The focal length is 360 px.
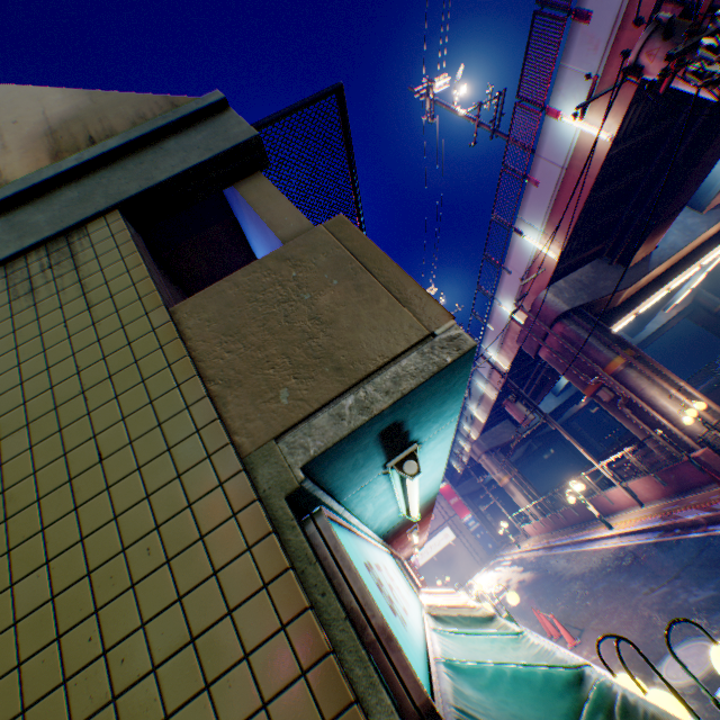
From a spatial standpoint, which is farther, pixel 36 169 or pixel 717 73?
pixel 717 73

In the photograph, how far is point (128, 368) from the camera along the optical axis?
1.81 metres

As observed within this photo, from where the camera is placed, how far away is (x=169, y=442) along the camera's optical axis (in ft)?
5.16

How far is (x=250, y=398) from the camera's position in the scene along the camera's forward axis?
1.68 m

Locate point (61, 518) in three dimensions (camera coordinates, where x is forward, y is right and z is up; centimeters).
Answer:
(147, -122, -65)

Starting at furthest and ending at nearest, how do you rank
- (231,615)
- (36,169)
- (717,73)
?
(717,73), (36,169), (231,615)

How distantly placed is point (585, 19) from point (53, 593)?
15.4m

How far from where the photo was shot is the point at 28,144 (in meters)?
3.26

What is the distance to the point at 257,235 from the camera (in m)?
3.29

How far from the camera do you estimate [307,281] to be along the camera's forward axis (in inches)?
78.9

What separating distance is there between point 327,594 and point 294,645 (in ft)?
0.56

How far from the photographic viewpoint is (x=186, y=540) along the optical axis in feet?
4.46

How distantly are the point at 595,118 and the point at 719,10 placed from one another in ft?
24.7

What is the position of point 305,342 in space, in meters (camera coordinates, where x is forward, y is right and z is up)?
(1.80, -0.27, 0.09)

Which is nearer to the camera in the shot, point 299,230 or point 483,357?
point 299,230

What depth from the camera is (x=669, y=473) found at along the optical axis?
13.8 metres

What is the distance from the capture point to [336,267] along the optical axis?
2029 millimetres

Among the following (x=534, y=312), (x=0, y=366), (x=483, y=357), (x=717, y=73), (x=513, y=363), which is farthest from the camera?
(x=513, y=363)

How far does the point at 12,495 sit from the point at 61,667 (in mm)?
748

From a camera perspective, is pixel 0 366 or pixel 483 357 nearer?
pixel 0 366

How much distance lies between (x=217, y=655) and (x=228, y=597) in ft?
0.51

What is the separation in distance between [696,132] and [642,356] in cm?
798

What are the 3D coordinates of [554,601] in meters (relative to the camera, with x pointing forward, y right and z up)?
(14.21, 7.66, -9.53)
